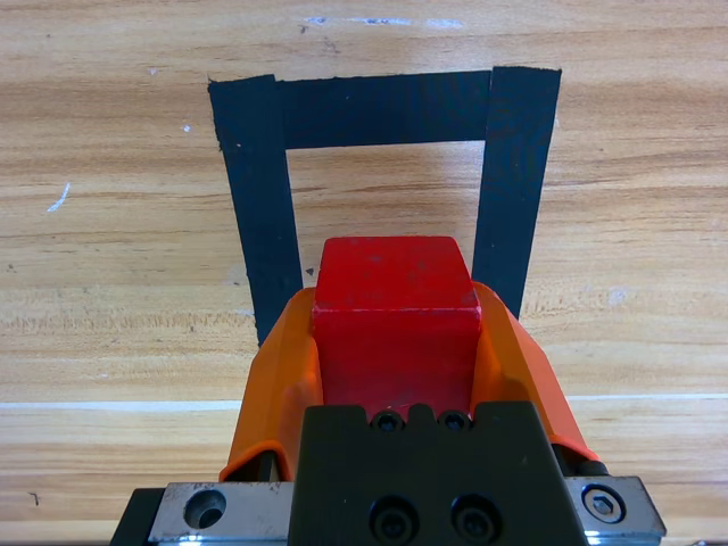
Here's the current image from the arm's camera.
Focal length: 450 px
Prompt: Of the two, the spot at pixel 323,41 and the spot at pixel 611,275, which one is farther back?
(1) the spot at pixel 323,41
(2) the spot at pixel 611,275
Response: 2

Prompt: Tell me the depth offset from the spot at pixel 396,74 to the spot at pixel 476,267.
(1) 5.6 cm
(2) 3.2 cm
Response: 2

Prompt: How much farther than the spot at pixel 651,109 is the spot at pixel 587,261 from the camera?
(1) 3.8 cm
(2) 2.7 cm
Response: 2

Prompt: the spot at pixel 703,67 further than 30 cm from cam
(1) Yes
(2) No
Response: 2

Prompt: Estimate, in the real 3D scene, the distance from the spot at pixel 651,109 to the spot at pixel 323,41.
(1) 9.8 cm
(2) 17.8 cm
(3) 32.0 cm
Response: 1

